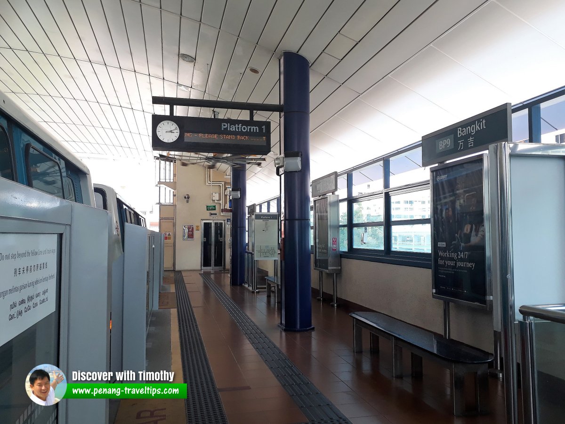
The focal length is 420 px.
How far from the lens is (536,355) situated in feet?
7.13

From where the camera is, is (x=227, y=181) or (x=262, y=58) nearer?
(x=262, y=58)

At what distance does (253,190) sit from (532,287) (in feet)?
47.0

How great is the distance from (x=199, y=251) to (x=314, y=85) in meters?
11.5

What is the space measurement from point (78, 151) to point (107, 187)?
14.5 metres

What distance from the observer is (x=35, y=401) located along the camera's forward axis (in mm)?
1030

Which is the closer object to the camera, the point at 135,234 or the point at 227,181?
the point at 135,234

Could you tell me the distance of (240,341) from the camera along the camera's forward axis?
5246 millimetres

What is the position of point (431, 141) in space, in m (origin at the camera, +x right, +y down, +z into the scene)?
(1.54, -0.73, 4.35)

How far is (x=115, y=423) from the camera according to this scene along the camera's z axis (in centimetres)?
255

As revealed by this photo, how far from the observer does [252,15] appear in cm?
527

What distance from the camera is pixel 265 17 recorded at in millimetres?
5203

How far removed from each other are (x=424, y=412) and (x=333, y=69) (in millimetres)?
4543

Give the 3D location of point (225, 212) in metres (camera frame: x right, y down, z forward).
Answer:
(-1.86, 0.01, 13.61)

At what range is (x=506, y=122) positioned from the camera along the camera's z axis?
3324 millimetres

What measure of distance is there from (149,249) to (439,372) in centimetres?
316

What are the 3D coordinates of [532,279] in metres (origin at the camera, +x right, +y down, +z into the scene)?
(1.61, 0.43, 2.69)

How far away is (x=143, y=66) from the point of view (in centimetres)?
766

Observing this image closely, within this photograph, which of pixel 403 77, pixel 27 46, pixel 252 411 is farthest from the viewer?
pixel 27 46

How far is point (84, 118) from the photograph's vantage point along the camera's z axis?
12.1 metres

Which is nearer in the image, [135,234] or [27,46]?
[135,234]

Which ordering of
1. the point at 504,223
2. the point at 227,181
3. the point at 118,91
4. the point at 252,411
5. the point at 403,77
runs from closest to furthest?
1. the point at 504,223
2. the point at 252,411
3. the point at 403,77
4. the point at 118,91
5. the point at 227,181

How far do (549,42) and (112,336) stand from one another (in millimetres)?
4452
